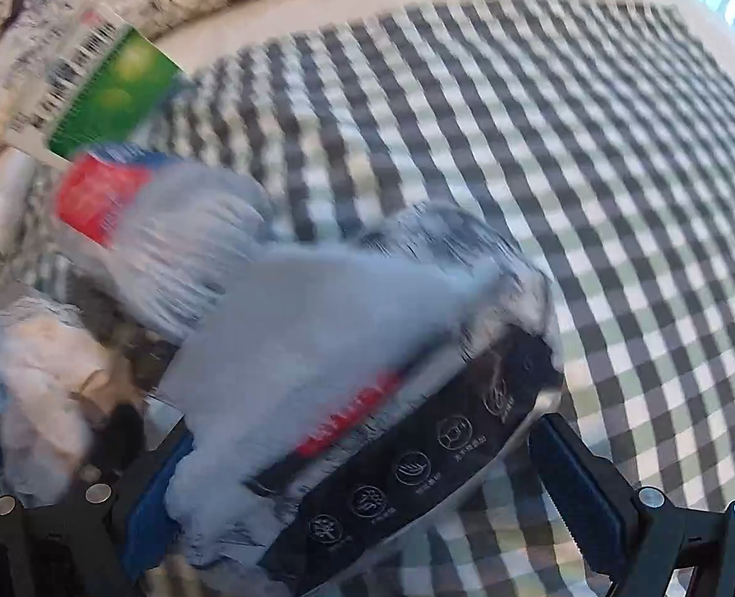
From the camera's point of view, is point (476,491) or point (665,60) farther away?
point (665,60)
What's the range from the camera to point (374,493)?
around 8.2 cm
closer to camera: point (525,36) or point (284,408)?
point (284,408)
